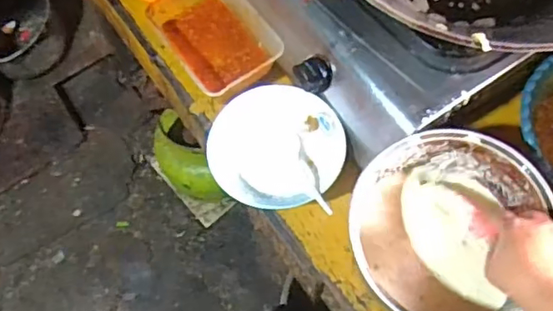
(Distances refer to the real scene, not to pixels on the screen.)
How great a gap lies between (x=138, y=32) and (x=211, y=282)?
0.689m

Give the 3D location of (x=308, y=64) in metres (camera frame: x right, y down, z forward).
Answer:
(0.038, -0.110, 0.697)

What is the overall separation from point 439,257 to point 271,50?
1.063 ft

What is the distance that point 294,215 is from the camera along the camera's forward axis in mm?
711

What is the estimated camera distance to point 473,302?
64.0cm

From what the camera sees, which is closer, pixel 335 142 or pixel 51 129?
pixel 335 142

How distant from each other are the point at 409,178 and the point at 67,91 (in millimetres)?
1178

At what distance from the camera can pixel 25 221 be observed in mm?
1396

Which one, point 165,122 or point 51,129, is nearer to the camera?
point 165,122

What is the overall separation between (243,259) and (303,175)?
0.682 m

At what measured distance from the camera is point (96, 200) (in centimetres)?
142.4

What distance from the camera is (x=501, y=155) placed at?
615 millimetres

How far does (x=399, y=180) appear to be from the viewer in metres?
0.673

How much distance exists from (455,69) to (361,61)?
104 millimetres

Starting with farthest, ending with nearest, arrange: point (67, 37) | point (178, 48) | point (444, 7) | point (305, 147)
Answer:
point (67, 37) > point (178, 48) > point (305, 147) > point (444, 7)

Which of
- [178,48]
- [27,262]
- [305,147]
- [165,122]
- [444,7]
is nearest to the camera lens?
[444,7]

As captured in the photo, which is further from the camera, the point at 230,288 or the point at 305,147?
the point at 230,288

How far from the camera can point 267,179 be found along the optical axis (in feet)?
2.279

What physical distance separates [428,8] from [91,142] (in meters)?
1.090

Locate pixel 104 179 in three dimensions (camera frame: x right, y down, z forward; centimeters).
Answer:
(-44.0, 6.2, 144.6)

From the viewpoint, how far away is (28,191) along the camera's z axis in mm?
1426

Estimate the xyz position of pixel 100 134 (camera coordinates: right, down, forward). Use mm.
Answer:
(-468, -55, 1499)

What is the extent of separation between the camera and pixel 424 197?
660 millimetres
